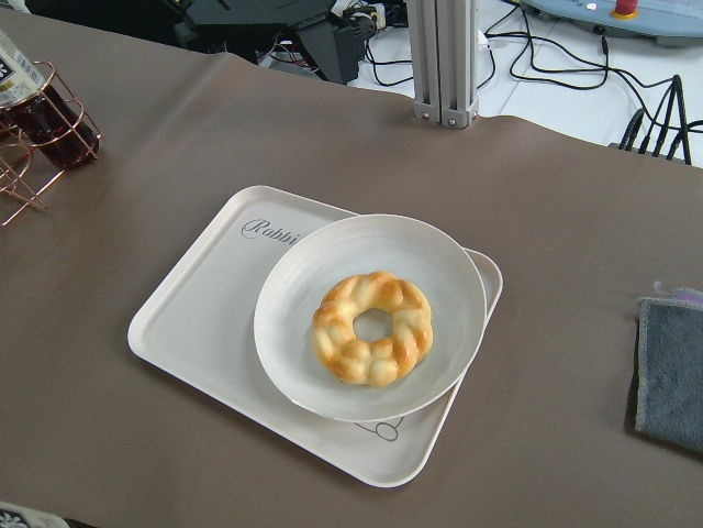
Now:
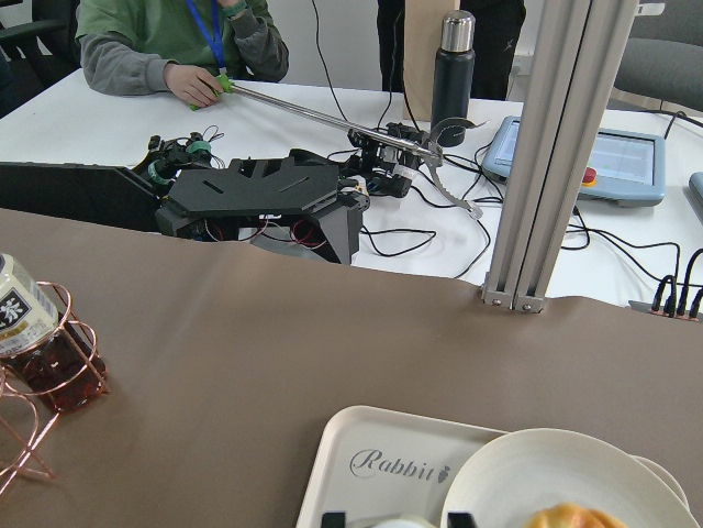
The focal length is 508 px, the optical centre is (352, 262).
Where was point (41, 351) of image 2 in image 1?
[31, 110]
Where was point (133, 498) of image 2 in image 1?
[91, 229]
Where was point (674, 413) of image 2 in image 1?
[546, 226]
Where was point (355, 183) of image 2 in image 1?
[372, 10]
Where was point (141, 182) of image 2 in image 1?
[172, 1]
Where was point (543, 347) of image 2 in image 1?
[451, 158]
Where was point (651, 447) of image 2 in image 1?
[503, 250]
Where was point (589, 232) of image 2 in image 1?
[608, 72]
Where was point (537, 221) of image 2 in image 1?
[438, 18]
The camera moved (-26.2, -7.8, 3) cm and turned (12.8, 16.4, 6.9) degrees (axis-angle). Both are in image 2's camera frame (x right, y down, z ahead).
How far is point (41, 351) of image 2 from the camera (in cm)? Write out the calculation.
Same point in image 1: (31, 110)
Lens distortion: small
With the camera's turn undone = (31, 110) rotated by (-12.8, -16.4, -6.9) degrees = (-220, 262)
Disparity in x = -220 - 41 = -261 px
Pixels from centre = -220 - 352 = -572 px
Depth = (focal length * move right - pixels from centre * move ahead) / disparity = (508 * (-26.2) - (-572) * 3) / (-261) = (-13309.6 - (-1716)) / (-261) = -11593.6 / (-261) = 44.4 cm
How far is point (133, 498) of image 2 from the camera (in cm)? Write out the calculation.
Same point in image 1: (91, 229)
Lens distortion: small
With the camera's turn undone = (91, 229) rotated by (-12.8, -16.4, -6.9) degrees = (-135, 400)
Disparity in x = -135 - 133 = -268 px
Pixels from centre = -135 - 352 = -487 px
Depth = (focal length * move right - pixels from centre * move ahead) / disparity = (508 * (-26.2) - (-487) * 3) / (-268) = (-13309.6 - (-1461)) / (-268) = -11848.6 / (-268) = 44.2 cm
